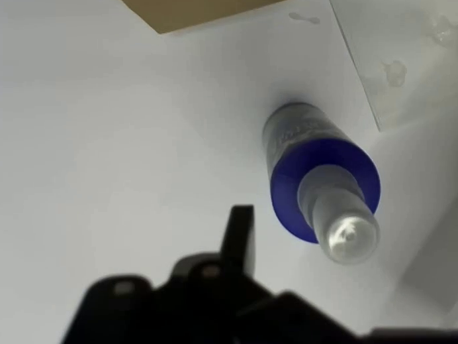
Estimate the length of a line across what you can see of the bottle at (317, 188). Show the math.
Real size ≈ 4.9 cm
Edge pixels: (283, 225), (357, 146)
Size in the image = √((357 - 283)² + (225 - 146)²) = 108 px
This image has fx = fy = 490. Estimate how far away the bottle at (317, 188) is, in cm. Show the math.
Distance from the camera = focal length · real size / size in the image = 490 · 4.9 / 108 = 22.2 cm
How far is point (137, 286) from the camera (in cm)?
10.9
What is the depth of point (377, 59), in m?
0.350
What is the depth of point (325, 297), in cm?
39.6
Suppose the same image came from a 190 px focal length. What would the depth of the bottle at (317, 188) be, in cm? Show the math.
Distance from the camera = focal length · real size / size in the image = 190 · 4.9 / 108 = 8.6 cm
